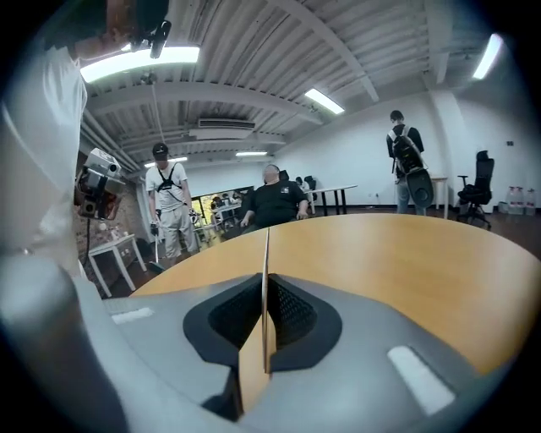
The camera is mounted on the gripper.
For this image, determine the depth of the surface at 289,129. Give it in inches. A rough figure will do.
168 in
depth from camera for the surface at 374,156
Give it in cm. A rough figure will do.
274 cm
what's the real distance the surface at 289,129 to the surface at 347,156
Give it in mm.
2312 mm
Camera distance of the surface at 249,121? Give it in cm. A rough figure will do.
316 cm
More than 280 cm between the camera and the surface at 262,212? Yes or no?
no
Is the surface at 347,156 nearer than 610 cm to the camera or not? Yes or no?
yes
